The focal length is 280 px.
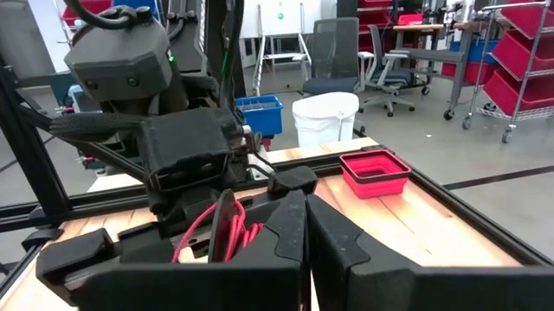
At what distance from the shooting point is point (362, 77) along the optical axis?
289.2 centimetres

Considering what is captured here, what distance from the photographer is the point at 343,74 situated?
9.447 ft

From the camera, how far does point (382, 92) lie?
12.982 feet

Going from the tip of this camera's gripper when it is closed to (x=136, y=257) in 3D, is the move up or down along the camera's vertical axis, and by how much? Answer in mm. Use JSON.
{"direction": "down", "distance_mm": 39}

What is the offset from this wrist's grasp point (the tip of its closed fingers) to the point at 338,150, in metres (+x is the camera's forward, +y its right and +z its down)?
(0.652, 0.153, -0.035)

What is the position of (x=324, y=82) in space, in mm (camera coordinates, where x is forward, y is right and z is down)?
(2785, 454, -741)

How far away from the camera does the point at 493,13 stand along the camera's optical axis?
8.323ft

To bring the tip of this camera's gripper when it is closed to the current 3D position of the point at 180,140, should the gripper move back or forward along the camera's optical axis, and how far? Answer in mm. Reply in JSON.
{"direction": "forward", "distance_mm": 59}

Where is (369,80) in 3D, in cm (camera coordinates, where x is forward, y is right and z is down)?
(330.8, 107.4, -90.3)

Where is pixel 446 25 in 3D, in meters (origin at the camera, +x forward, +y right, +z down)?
(2.899, 1.754, -1.377)

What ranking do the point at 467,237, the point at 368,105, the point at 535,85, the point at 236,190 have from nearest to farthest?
the point at 467,237 → the point at 236,190 → the point at 535,85 → the point at 368,105

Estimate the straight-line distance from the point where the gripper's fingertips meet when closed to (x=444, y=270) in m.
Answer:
0.075

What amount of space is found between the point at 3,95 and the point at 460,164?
259.5cm

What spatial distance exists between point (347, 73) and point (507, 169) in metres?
1.596

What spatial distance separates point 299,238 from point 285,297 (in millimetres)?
35

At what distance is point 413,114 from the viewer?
10.986 ft

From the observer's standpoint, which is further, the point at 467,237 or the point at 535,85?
the point at 535,85

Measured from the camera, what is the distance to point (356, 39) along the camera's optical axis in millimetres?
2749

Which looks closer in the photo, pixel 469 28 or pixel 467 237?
pixel 467 237

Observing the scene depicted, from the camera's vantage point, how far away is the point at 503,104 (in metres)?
2.521

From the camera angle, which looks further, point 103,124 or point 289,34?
point 289,34

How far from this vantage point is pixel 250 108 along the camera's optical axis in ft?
6.809

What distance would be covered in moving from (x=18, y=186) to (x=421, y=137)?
3.661m

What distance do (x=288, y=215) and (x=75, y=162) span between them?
3.257 m

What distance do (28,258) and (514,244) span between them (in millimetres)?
765

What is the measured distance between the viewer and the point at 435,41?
330.7 centimetres

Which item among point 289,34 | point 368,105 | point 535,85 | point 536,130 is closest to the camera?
point 535,85
